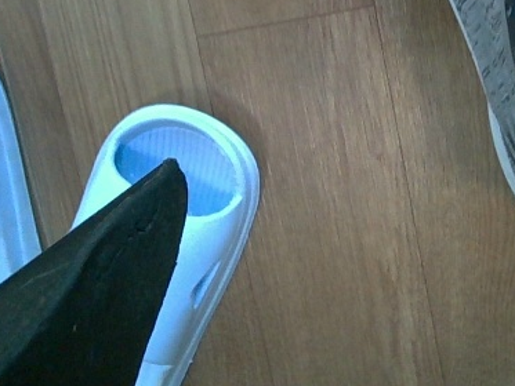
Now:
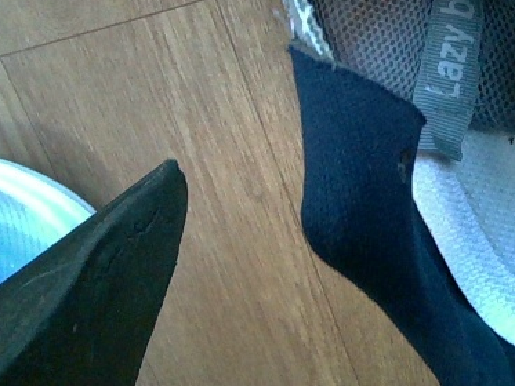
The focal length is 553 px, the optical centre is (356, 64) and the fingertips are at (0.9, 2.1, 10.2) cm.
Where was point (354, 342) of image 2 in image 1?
[433, 280]
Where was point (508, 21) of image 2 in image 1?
out of view
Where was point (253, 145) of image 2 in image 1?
[382, 114]
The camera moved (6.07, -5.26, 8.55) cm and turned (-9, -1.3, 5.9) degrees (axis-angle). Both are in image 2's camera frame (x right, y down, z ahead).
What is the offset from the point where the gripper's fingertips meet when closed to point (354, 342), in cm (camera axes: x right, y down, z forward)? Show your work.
In image 1: (433, 280)
Lens distortion: small
Corrected for the turn = (433, 280) rotated by (9, 1.3, -5.9) degrees = (459, 177)
Disparity in y = 177 − 342 = -165 px
Pixels from centre = 177 − 64 = 113 px
Depth = (focal length × move down − pixels from centre × move ahead) ÷ disparity = (553 × (-5.26) − 113 × 8.55) ÷ (-165) = (-2908.78 − 966.15) ÷ (-165) = -3874.93 ÷ (-165) = 23.5 cm
Right of the camera = (x − centre x) × depth ÷ focal length = (354 − 356) × 23.5 ÷ 553 = -0.1 cm
Down from the camera = (y − centre y) × depth ÷ focal length = (342 − 64) × 23.5 ÷ 553 = 11.8 cm
Offset = (right, down, depth) − fingertips = (-0.1, 11.8, 23.5) − (0.9, 2.1, 10.2) = (-1.0, 9.7, 13.3) cm
Between the fingers? no
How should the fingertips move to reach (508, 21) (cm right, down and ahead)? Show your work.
In image 1: out of view, so can't triangulate
Depth ≈ 12.6 cm
Right of the camera = (x − centre x) × depth ÷ focal length = (508 − 356) × 12.6 ÷ 553 = 3.5 cm
Down from the camera = (y − centre y) × depth ÷ focal length = (21 − 64) × 12.6 ÷ 553 = -1.0 cm
Offset = (right, down, depth) − fingertips = (3.5, -1.0, 12.6) − (0.9, 2.1, 10.2) = (2.6, -3.1, 2.4) cm
Between the fingers? no
